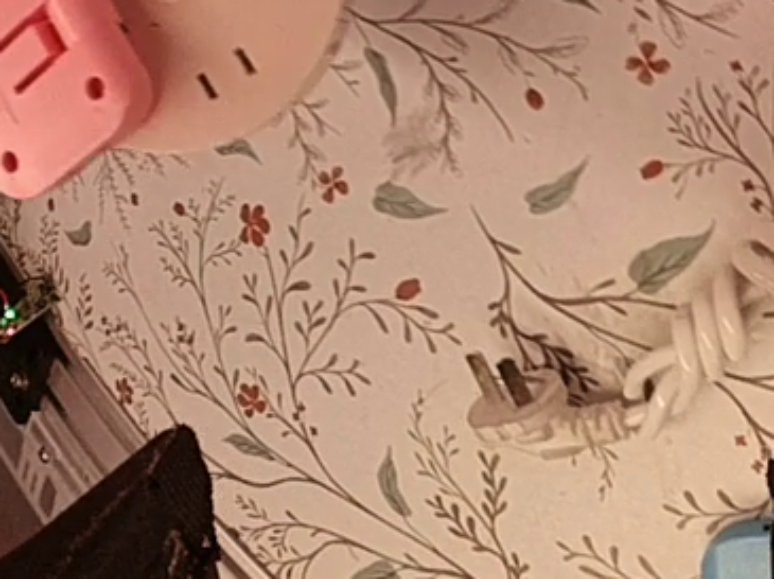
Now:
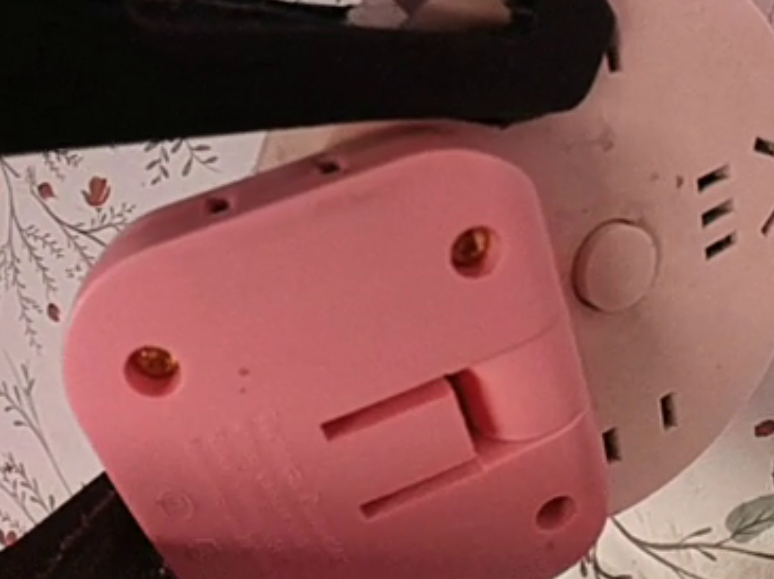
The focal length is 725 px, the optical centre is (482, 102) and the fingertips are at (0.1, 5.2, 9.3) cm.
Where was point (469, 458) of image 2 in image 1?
[47, 57]
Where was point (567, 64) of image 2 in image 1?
out of view
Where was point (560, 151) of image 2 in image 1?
out of view
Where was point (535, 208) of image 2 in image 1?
out of view
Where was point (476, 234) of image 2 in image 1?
out of view
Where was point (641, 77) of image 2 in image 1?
out of view
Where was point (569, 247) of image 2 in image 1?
out of view
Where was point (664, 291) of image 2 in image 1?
out of view
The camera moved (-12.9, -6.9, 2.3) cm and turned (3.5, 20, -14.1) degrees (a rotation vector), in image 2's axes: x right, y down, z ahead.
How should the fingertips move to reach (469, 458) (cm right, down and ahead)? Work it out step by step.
Match in image 1: (47, 57)
Lens distortion: too large to triangulate
Depth: about 7.6 cm
Right of the camera: about -0.2 cm
Down from the camera: about 4.1 cm
From the fingertips = (right, down, depth) - fingertips = (-0.2, 4.1, 7.6) - (0.1, 5.2, 9.3) = (-0.3, -1.1, -1.7) cm
Is that point where the fingertips would close? maybe
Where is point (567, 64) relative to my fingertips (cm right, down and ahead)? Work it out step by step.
Match in image 1: out of view, so can't triangulate
Depth: about 9.4 cm
Right of the camera = (x - centre x) * depth / focal length = (567 - 482) * 9.4 / 725 = 1.1 cm
Down from the camera = (y - centre y) * depth / focal length = (64 - 102) * 9.4 / 725 = -0.5 cm
From the fingertips = (right, down, depth) - fingertips = (1.1, -0.5, 9.4) - (0.1, 5.2, 9.3) = (1.0, -5.7, 0.1) cm
Is that point where the fingertips would close? no
